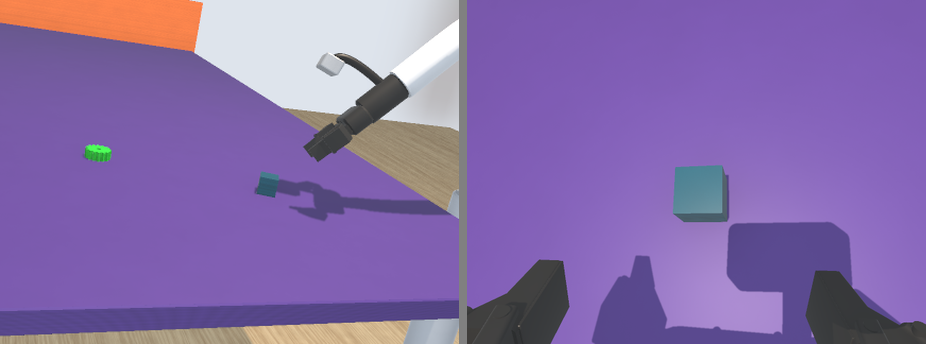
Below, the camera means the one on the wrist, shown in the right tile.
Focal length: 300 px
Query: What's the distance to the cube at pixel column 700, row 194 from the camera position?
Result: About 0.185 metres.
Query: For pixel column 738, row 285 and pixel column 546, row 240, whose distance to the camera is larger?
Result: Pixel column 546, row 240, it's more distant.
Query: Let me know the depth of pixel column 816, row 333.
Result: Around 0.115 metres.
